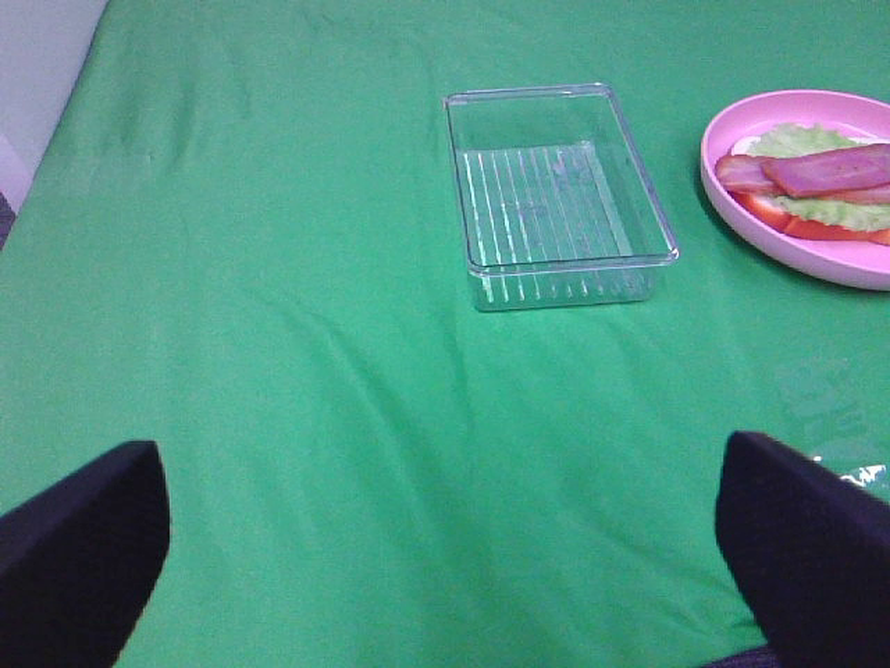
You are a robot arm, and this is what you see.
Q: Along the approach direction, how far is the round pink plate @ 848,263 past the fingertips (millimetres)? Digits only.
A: 322
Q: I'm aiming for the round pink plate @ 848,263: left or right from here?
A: right
